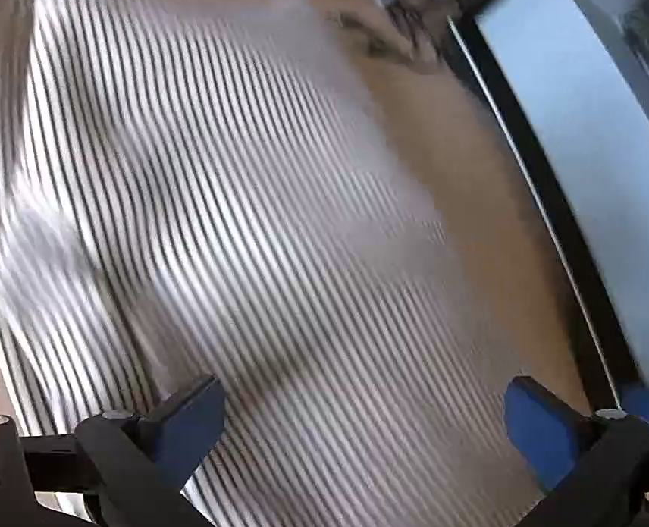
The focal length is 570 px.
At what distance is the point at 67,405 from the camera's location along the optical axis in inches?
5.65

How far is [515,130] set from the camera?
1.274 feet

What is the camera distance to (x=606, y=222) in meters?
0.335

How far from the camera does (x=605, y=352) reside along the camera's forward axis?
1.071 feet

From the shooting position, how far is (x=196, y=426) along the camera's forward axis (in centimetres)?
12.1

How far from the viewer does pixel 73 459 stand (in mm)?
86

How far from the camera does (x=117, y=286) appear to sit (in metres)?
0.164

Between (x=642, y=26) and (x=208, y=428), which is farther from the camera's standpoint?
(x=642, y=26)

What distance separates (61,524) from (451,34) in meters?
0.455

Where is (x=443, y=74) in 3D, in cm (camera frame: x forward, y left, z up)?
(42.0, -9.1, 14.6)

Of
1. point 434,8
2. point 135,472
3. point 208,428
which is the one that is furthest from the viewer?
point 434,8

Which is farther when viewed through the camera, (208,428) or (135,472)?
(208,428)

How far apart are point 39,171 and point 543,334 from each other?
302mm

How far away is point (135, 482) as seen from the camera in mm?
77

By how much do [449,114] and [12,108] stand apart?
30.6 centimetres

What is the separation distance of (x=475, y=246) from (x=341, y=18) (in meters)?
0.177

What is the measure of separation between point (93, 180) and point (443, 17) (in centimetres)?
36.8

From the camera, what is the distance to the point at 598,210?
0.340 metres

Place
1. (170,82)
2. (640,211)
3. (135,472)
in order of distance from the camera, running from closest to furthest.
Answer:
(135,472), (170,82), (640,211)

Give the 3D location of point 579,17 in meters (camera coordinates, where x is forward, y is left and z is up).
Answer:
(0.352, -0.180, 0.176)

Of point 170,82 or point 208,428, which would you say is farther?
point 170,82

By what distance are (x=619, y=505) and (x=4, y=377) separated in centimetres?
15.2

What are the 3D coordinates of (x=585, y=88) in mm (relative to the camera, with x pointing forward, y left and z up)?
(350, -177, 120)
